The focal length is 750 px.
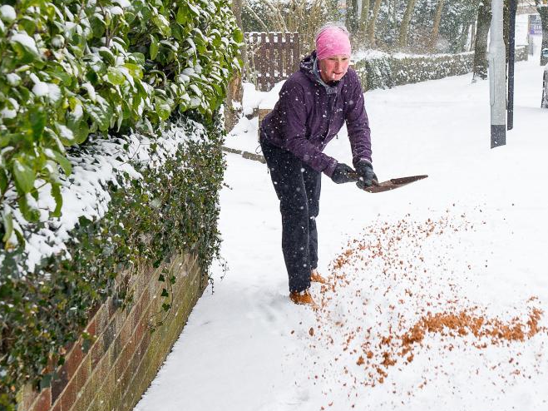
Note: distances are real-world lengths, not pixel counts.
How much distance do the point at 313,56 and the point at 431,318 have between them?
1.77 m

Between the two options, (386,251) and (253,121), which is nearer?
(386,251)

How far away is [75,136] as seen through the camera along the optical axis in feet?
7.97

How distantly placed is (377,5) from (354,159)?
82.5 feet

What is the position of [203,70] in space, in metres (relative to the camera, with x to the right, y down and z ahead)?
(-0.40, -0.78, 4.38)

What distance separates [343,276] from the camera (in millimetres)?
5401

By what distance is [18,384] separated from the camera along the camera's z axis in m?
2.08

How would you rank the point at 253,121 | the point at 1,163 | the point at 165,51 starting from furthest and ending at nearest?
the point at 253,121 > the point at 165,51 > the point at 1,163

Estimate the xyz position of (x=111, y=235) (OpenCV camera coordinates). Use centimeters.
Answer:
(-59, 11, 278)

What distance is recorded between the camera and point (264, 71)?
16.7 m

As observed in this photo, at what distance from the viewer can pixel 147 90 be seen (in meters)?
3.15

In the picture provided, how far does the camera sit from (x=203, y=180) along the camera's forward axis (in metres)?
4.69

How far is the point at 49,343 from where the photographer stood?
2238mm

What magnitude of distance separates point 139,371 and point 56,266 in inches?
63.4

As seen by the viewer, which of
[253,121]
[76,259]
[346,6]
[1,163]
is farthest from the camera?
[346,6]

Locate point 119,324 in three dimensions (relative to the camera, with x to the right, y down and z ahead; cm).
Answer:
(-66, 51, 327)

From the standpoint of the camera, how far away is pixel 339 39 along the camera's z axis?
446cm

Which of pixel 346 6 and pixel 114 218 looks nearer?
pixel 114 218

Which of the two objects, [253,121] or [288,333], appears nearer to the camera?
[288,333]

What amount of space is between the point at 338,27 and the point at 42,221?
2.81 m

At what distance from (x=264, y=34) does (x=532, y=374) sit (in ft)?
44.3

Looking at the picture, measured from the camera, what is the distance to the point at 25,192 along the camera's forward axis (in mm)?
1802

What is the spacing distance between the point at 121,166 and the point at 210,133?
1995 mm
